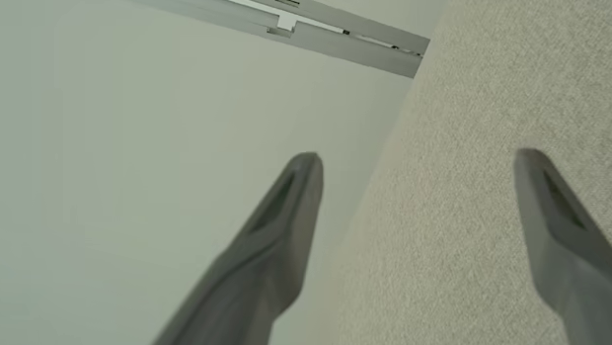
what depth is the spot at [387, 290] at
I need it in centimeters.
I'd say 37.8 centimeters.
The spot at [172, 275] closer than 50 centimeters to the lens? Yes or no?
no
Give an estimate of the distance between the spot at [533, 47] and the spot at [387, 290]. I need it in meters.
approx 0.218 meters
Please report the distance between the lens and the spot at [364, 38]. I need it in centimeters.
Estimated at 75.2 centimeters.
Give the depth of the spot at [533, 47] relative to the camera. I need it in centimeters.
It's 23.5 centimeters away.
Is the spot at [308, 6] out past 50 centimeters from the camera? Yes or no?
yes
